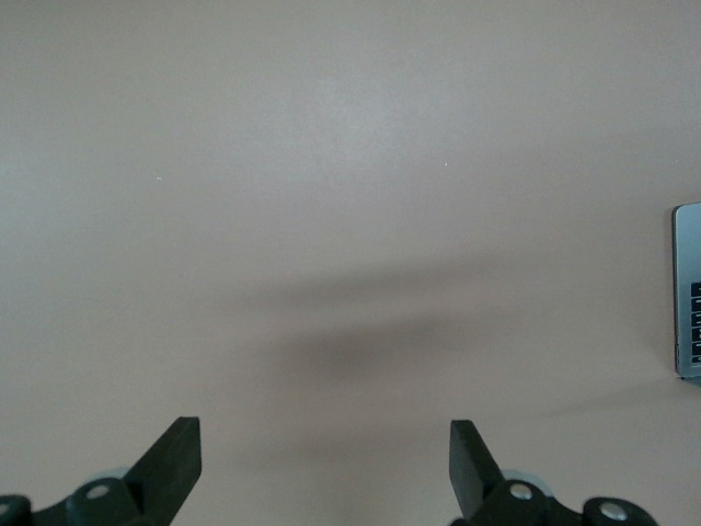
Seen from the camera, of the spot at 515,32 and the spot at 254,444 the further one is the spot at 254,444.
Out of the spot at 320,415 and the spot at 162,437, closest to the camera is the spot at 162,437.
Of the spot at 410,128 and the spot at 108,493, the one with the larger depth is the spot at 410,128.
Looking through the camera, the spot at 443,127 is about four hundred seventy-one millimetres away.
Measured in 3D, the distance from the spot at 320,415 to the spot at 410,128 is three hundred sixty-two millimetres.
